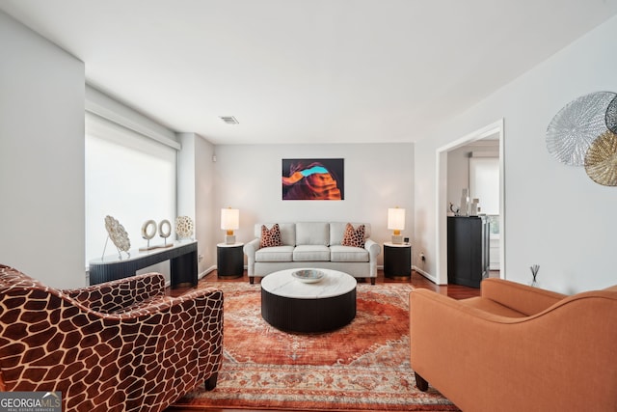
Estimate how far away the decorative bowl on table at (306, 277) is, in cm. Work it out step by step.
Edges: (292, 276), (324, 276)
Actual size ≈ 35.4 cm
Size in the image = 324 - 292 = 32 px
Focal length ≈ 240 px
Distance from the camera = focal length * actual size / size in the image = 240 * 35.4 / 32 = 265.5 cm
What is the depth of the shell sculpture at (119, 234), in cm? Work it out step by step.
Edges: (105, 216), (128, 251)
Actual size ≈ 43.1 cm
Size in the image = sqrt((128 - 105)^2 + (251 - 216)^2) = 42 px
Distance from the camera = focal length * actual size / size in the image = 240 * 43.1 / 42 = 246.3 cm
